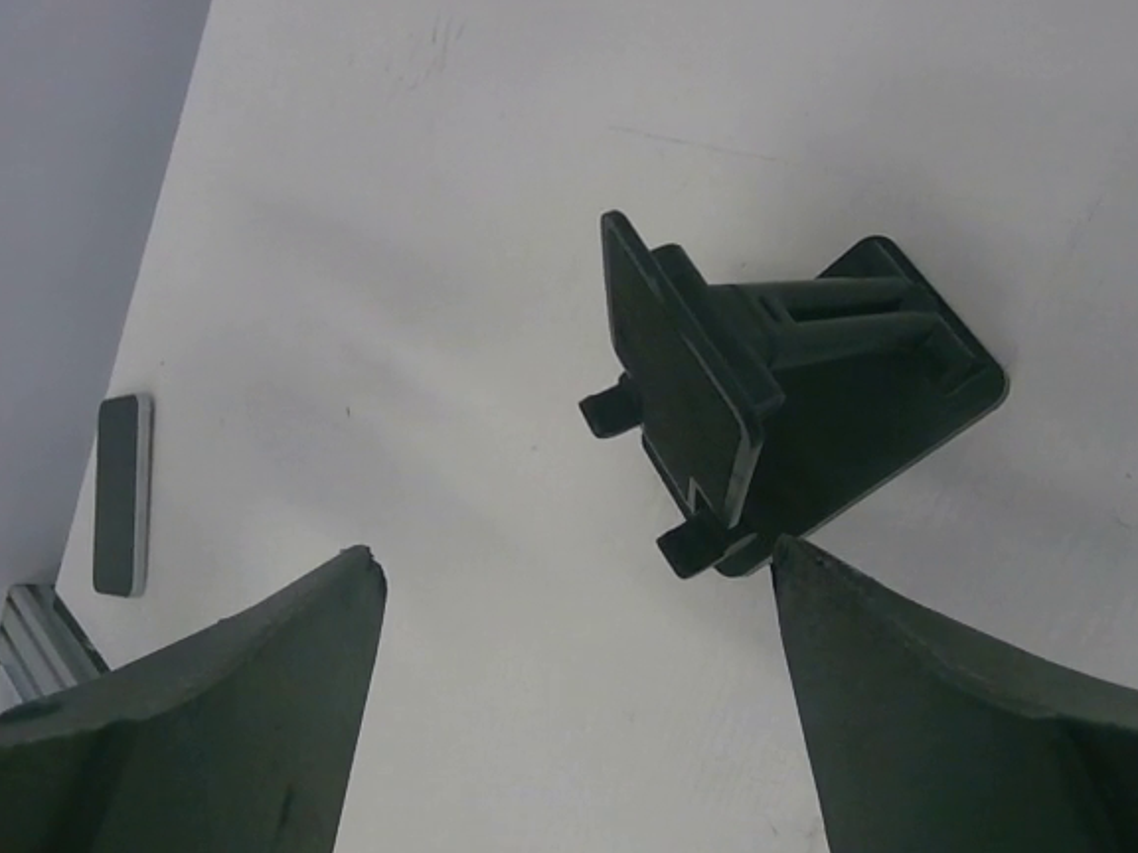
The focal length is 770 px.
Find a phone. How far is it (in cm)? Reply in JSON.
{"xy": [123, 443], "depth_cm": 55.7}
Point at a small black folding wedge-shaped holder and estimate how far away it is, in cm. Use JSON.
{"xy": [787, 437], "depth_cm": 26.6}
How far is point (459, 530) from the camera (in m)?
0.367
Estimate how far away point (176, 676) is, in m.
0.086
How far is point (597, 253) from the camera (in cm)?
33.0
